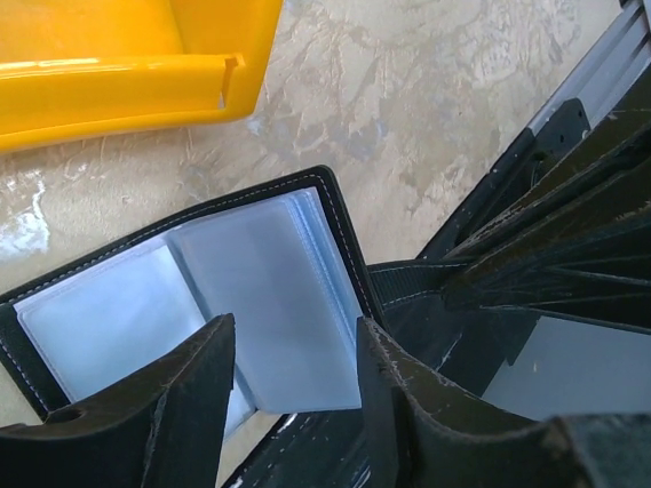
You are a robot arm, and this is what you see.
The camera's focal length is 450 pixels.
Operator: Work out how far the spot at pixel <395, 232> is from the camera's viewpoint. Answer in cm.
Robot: roughly 27.3 centimetres
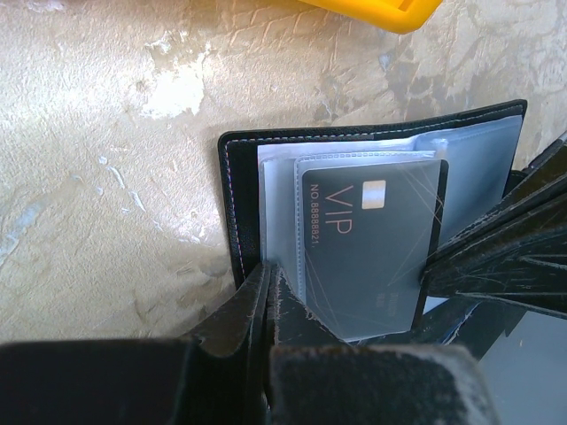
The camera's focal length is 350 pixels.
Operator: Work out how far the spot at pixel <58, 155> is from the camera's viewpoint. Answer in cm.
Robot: roughly 10.6 centimetres
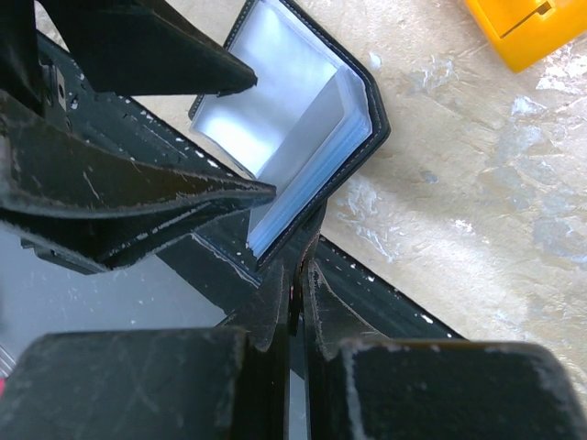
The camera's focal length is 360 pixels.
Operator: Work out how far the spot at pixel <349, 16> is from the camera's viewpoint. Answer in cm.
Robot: roughly 19.2 centimetres
